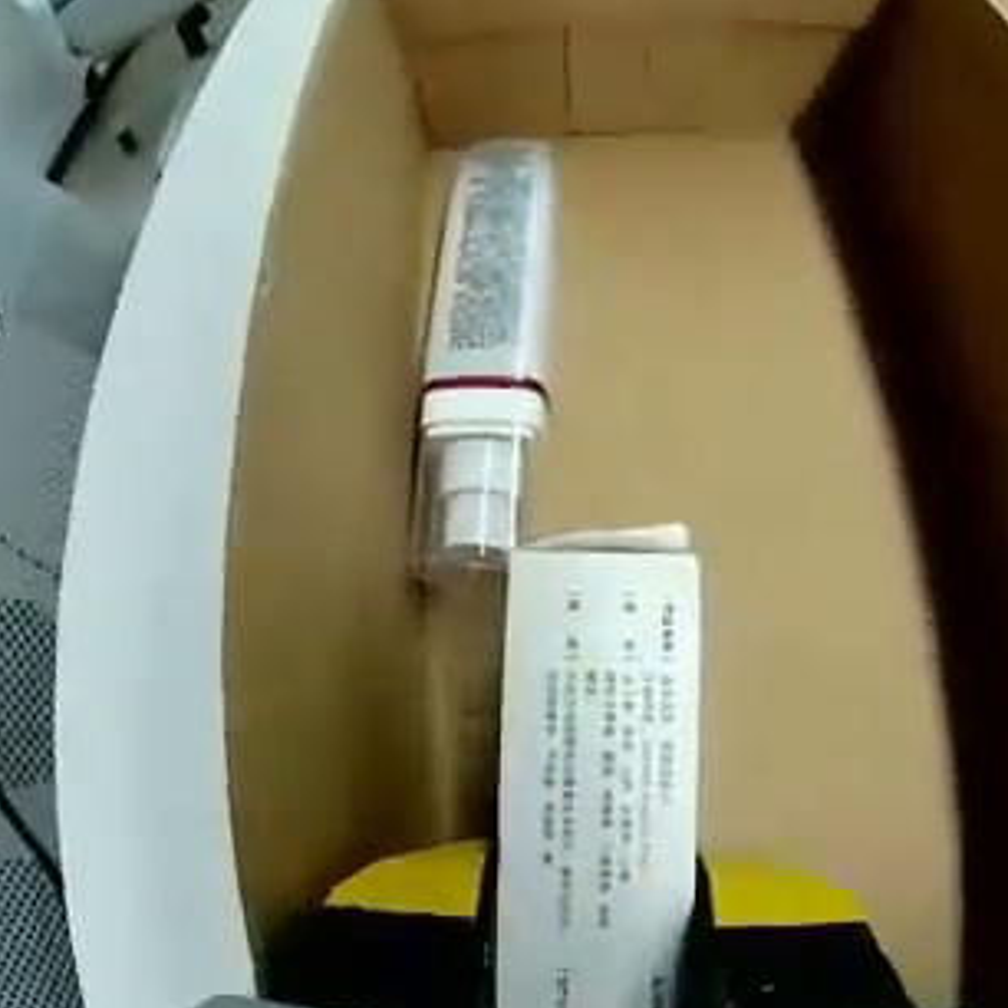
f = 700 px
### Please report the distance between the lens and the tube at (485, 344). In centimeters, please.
approximately 15.0 cm

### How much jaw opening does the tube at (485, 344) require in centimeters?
approximately 2.7 cm

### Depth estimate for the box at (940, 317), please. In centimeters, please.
approximately 16.7 cm

